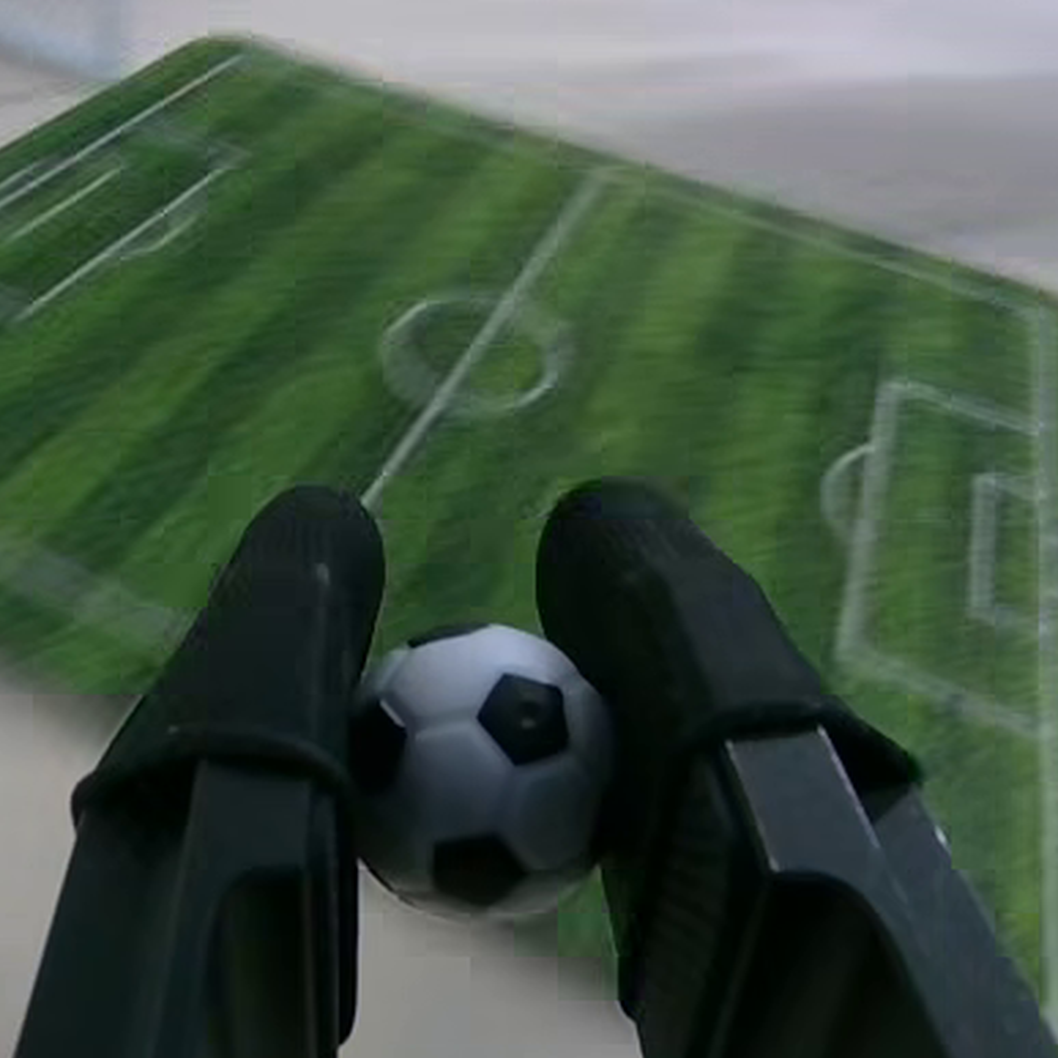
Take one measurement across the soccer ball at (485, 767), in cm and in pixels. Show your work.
Actual size ≈ 2.1 cm
Edges: (485, 627), (485, 914)
Size in pixels = 914 - 627 = 287 px
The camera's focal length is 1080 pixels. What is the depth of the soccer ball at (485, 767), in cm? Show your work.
Distance from the camera = focal length * actual size / size in pixels = 1080 * 2.1 / 287 = 7.9 cm
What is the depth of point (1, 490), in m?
0.164
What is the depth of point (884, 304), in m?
0.228
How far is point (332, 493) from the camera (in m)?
0.089
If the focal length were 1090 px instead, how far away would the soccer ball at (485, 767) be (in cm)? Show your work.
Distance from the camera = focal length * actual size / size in pixels = 1090 * 2.1 / 287 = 8.0 cm
